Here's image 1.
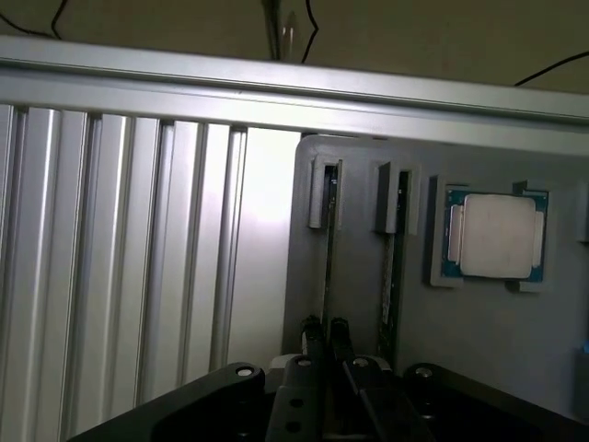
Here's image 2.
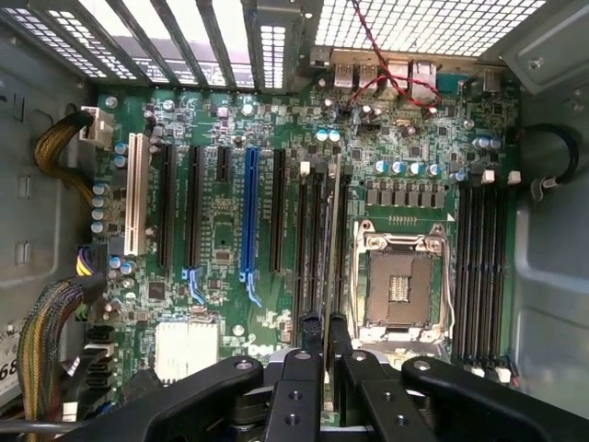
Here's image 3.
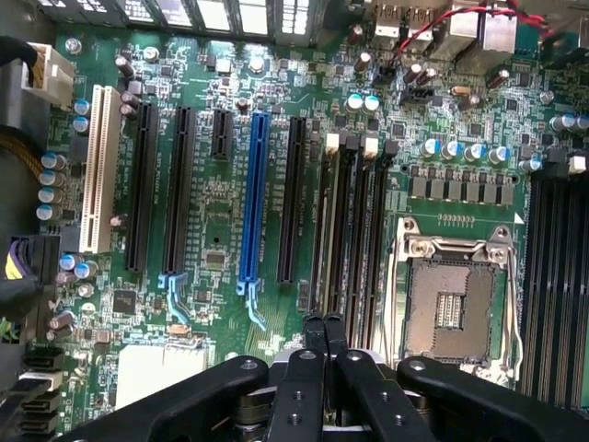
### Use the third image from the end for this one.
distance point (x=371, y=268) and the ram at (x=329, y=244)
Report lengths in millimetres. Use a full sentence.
The direct distance between point (x=371, y=268) and the ram at (x=329, y=244) works out to 26 mm.

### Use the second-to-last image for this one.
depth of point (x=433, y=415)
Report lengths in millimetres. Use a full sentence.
The camera sees point (x=433, y=415) at a depth of 98 mm.

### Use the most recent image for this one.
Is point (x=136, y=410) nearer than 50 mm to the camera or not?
nope

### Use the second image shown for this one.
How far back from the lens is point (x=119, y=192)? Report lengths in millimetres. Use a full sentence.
In camera coordinates, point (x=119, y=192) has a depth of 268 mm.

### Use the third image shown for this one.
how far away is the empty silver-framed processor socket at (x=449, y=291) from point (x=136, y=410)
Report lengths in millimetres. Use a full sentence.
The vector from point (x=136, y=410) to the empty silver-framed processor socket at (x=449, y=291) has a length of 179 mm.

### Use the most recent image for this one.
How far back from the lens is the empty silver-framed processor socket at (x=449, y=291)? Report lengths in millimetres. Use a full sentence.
The scene depth at the empty silver-framed processor socket at (x=449, y=291) is 208 mm.

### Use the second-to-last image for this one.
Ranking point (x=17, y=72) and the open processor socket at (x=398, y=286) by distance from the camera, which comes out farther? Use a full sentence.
Of point (x=17, y=72) and the open processor socket at (x=398, y=286), the more remote from the camera is the open processor socket at (x=398, y=286).

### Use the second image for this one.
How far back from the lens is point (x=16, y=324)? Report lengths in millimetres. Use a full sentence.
The camera sees point (x=16, y=324) at a depth of 205 mm.

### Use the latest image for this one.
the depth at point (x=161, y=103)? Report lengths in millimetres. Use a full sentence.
Point (x=161, y=103) appears at a camera distance of 201 mm.

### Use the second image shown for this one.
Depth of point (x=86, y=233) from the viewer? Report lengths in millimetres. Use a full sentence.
Seen from the camera, point (x=86, y=233) lies at a depth of 270 mm.

